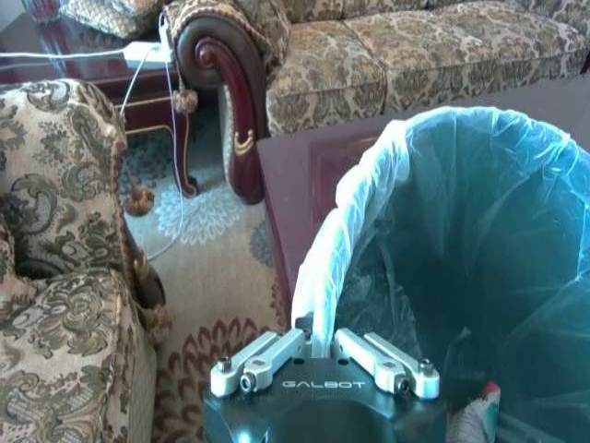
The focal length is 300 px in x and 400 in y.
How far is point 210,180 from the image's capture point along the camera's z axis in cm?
148.9

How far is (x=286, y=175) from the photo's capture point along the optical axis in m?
0.750

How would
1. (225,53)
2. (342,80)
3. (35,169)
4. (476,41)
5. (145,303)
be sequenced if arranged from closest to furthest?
1. (35,169)
2. (145,303)
3. (225,53)
4. (342,80)
5. (476,41)

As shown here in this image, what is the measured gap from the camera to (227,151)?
4.237ft

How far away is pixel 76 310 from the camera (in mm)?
599

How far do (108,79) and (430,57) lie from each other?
4.263ft

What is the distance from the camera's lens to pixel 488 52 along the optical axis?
132.6 cm

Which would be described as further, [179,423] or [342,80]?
[342,80]

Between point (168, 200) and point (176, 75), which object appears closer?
point (176, 75)

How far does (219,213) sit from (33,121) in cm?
78.8

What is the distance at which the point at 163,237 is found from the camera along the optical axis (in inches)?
51.32

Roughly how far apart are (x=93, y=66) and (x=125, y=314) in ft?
2.973

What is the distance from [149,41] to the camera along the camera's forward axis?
124.6 cm

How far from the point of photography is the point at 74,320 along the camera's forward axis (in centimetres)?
58.5

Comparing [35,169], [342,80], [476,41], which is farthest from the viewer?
[476,41]

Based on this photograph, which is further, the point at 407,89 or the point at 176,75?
the point at 407,89

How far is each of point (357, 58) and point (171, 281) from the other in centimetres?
103.9

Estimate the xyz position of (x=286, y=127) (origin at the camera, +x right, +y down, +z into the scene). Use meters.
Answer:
(-0.058, -0.293, 1.219)

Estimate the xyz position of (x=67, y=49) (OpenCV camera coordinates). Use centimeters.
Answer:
(-99.0, -55.3, 125.5)

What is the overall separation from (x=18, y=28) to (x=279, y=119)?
136.4 centimetres

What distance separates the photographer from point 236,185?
4.377ft

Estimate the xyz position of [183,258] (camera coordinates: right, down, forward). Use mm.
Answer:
(-485, 111, 1237)

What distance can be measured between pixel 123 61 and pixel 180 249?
1.970 ft
